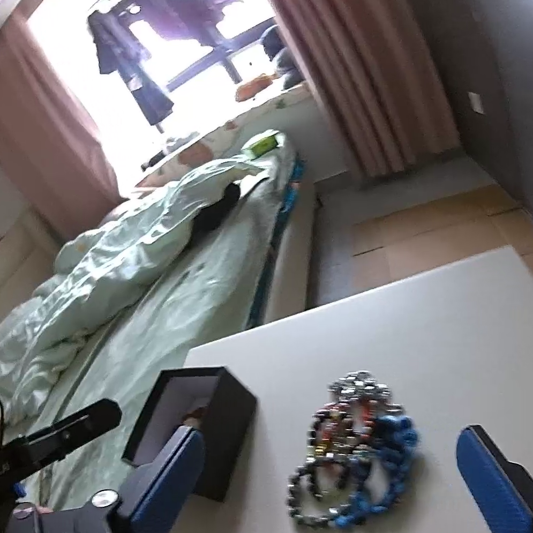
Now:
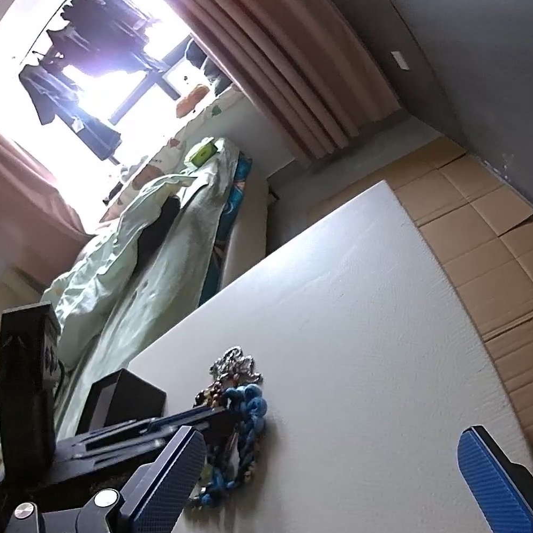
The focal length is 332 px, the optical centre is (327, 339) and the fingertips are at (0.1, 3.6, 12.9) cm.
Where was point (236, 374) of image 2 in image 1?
[374, 400]
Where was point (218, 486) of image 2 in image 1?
[364, 510]
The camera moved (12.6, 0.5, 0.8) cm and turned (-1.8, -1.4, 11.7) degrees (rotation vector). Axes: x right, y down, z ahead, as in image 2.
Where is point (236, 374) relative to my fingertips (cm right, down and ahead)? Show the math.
In image 1: (374, 400)
Lens distortion: small
With the camera's turn undone = (374, 400) rotated by (1.8, 1.4, -11.7) degrees = (392, 378)
Shift in x = 392 - 236 = 156 px
Pixels from centre = 392 - 327 = 65 px
Depth = (focal length * move right - pixels from centre * move ahead) / shift = (332 * 12.6 - 65 * 0.8) / 156 = (4183.2 - 52) / 156 = 4131.2 / 156 = 26.5 cm
Right of the camera ~ -7.5 cm
Down from the camera ~ 2.9 cm
Offset = (right, down, depth) - fingertips = (-7.5, 2.9, 26.5) - (0.1, 3.6, 12.9) = (-7.6, -0.7, 13.6) cm
If I closed now, would that point be between the fingertips? no
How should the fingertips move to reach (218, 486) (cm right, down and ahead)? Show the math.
In image 1: (364, 510)
Lens distortion: too large to triangulate
Depth by eye ~ 20.0 cm
Right of the camera ~ -7.4 cm
Down from the camera ~ 10.0 cm
Offset = (right, down, depth) - fingertips = (-7.4, 10.0, 20.0) - (0.1, 3.6, 12.9) = (-7.5, 6.4, 7.1) cm
If I closed now, would that point be between the fingertips? no
